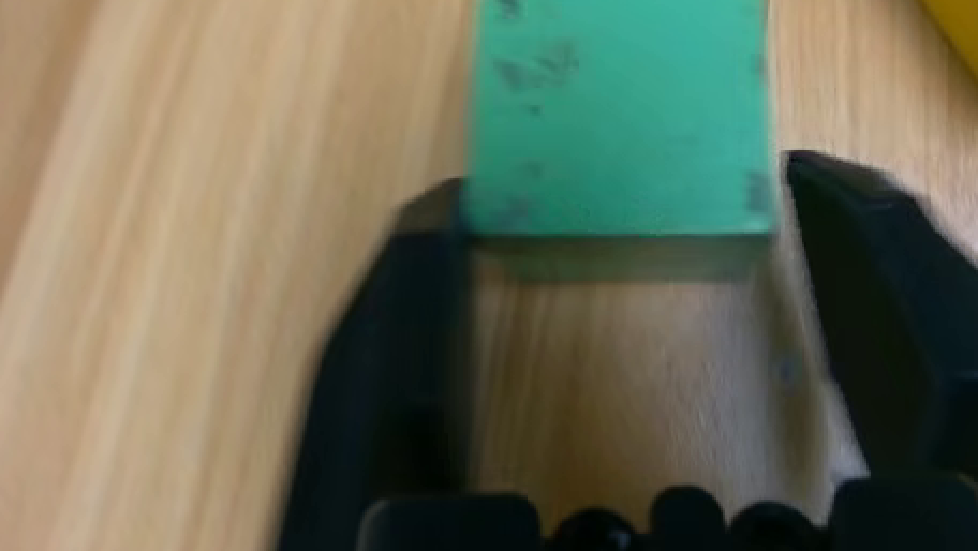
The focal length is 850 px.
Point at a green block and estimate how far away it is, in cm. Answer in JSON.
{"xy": [620, 103], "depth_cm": 11.9}
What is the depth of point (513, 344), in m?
0.155
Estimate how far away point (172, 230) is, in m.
0.169
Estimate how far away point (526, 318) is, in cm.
15.6
